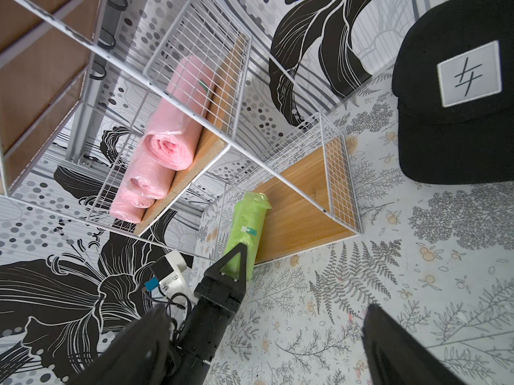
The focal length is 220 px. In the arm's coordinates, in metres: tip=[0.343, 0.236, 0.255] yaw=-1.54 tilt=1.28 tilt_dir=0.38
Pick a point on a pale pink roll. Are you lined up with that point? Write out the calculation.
Pale pink roll: pixel (147, 178)
Spot straight below the gripper: (444, 348)
Offset right in the image: about -0.151 m
Offset up in the image: about 0.144 m
Image right, in the arm's axes = (cos(yaw), sin(yaw)) = (cos(-1.54), sin(-1.54)) = (0.031, -1.000)
Image up, in the arm's axes = (-sin(yaw), cos(yaw)) = (1.000, 0.031)
Move = offset right * image right + offset up * image up = -0.151 * (0.031, -1.000) + 0.144 * (1.000, 0.031) = (0.139, 0.155) m
Target = tip + move = (0.343, 0.236) + (0.139, 0.155) = (0.482, 0.391) m
Distance to move = sqrt(0.139^2 + 0.155^2) = 0.208 m
Lined up (within 0.02 m)? 0.208 >= 0.02, so no
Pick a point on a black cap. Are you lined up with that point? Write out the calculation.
Black cap: pixel (486, 70)
Spot straight below the gripper: (444, 348)
Offset right in the image: about 0.153 m
Offset up in the image: about 0.220 m
Image right, in the arm's axes = (cos(yaw), sin(yaw)) = (cos(-1.54), sin(-1.54)) = (0.031, -1.000)
Image up, in the arm's axes = (-sin(yaw), cos(yaw)) = (1.000, 0.031)
Move = offset right * image right + offset up * image up = 0.153 * (0.031, -1.000) + 0.220 * (1.000, 0.031) = (0.225, -0.146) m
Target = tip + move = (0.343, 0.236) + (0.225, -0.146) = (0.568, 0.090) m
Distance to move = sqrt(0.225^2 + (-0.146)^2) = 0.268 m
Lined up (within 0.02 m)? 0.268 >= 0.02, so no
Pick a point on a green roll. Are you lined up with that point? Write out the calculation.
Green roll: pixel (250, 207)
Spot straight below the gripper: (444, 348)
Offset right in the image: about -0.241 m
Offset up in the image: about 0.247 m
Image right, in the arm's axes = (cos(yaw), sin(yaw)) = (cos(-1.54), sin(-1.54)) = (0.031, -1.000)
Image up, in the arm's axes = (-sin(yaw), cos(yaw)) = (1.000, 0.031)
Move = offset right * image right + offset up * image up = -0.241 * (0.031, -1.000) + 0.247 * (1.000, 0.031) = (0.240, 0.249) m
Target = tip + move = (0.343, 0.236) + (0.240, 0.249) = (0.583, 0.485) m
Distance to move = sqrt(0.240^2 + 0.249^2) = 0.346 m
Lined up (within 0.02 m)? 0.346 >= 0.02, so no
